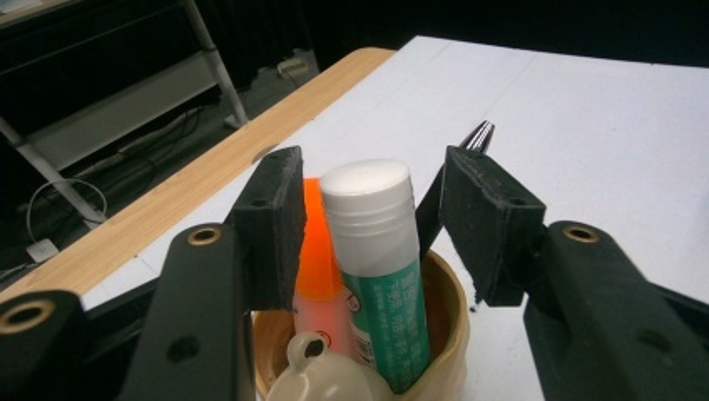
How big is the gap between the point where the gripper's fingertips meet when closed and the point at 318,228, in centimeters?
2.0

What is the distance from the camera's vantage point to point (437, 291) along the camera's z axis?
0.450ft

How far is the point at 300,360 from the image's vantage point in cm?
8.6

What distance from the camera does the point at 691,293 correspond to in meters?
0.182

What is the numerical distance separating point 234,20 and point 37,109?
1032 mm

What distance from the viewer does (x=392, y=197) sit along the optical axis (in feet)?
0.302

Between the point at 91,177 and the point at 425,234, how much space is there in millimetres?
2054

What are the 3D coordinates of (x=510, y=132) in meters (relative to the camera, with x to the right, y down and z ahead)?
(0.128, -0.056, 0.298)

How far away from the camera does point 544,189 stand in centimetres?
24.9

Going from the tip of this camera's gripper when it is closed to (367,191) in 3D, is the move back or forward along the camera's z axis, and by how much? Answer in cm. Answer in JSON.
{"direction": "back", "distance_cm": 1.8}

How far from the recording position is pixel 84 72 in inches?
50.16

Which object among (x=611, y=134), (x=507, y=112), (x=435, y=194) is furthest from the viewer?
(x=507, y=112)

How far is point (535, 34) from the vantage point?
742mm

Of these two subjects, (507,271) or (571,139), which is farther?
(571,139)

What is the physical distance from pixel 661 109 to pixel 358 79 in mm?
299

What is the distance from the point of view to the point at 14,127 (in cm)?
115.0

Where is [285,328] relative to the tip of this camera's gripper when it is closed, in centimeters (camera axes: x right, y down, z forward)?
(-2.9, 4.9, 1.9)

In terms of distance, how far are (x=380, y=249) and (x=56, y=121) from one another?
5.160 ft

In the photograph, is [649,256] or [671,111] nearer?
[649,256]

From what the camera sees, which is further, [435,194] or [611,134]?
[611,134]

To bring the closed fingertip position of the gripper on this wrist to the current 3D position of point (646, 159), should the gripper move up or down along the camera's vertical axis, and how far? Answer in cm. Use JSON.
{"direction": "up", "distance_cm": 2.5}

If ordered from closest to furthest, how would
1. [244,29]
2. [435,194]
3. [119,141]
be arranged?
[435,194]
[119,141]
[244,29]

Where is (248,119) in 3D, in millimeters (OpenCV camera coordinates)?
(-542, -416, 1843)

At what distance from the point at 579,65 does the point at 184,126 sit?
1961mm

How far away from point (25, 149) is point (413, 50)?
53.51 inches

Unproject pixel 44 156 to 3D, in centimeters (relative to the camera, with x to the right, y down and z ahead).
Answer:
(-106.6, -15.4, 123.6)

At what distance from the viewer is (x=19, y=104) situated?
3.768 ft
